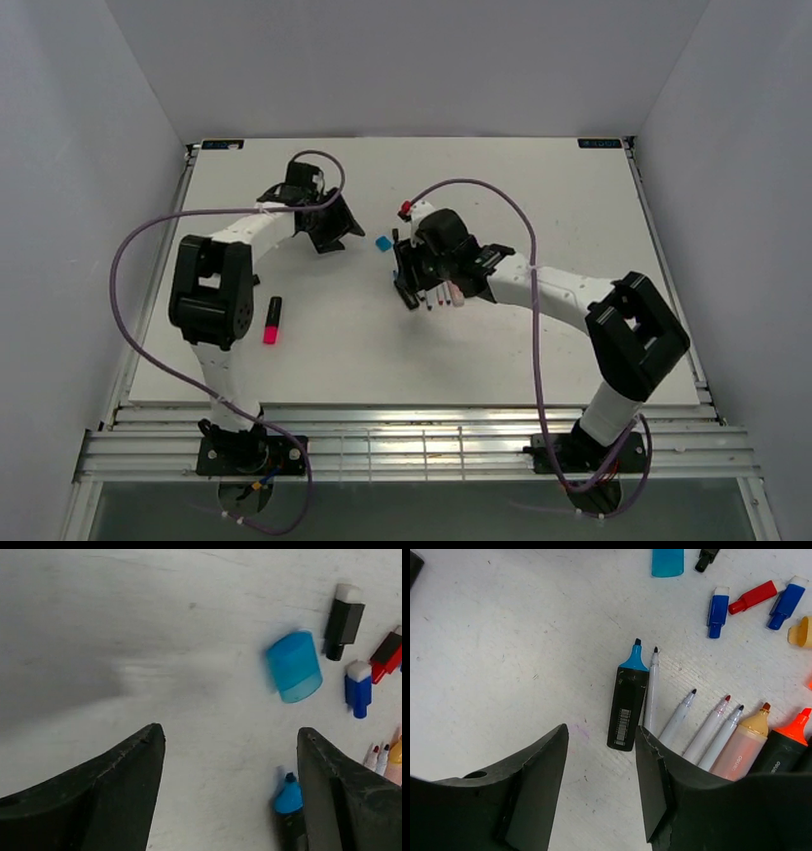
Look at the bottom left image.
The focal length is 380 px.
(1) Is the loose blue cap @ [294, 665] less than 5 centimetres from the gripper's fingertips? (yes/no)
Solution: No
